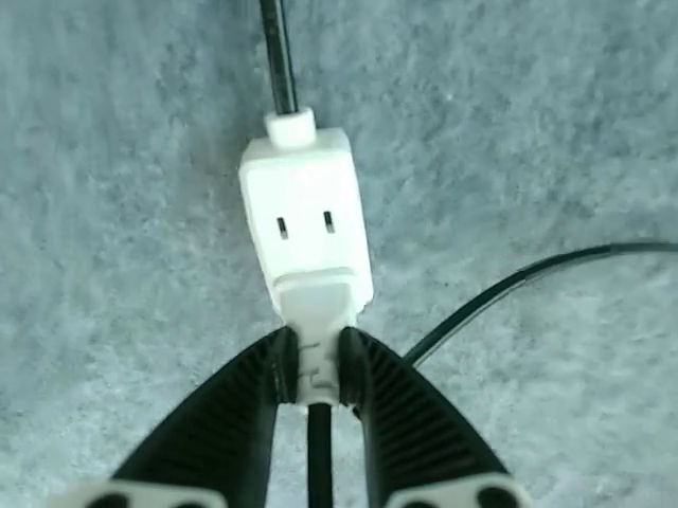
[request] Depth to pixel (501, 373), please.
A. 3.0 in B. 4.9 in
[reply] B. 4.9 in
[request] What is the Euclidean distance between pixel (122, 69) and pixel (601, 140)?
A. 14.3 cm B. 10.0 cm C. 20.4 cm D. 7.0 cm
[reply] B. 10.0 cm
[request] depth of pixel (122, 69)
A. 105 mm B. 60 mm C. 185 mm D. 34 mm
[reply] A. 105 mm
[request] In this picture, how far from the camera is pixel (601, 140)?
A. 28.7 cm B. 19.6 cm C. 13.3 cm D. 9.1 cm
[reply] D. 9.1 cm
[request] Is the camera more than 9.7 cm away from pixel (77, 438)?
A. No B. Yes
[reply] B. Yes
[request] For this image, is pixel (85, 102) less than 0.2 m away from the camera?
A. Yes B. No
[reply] A. Yes
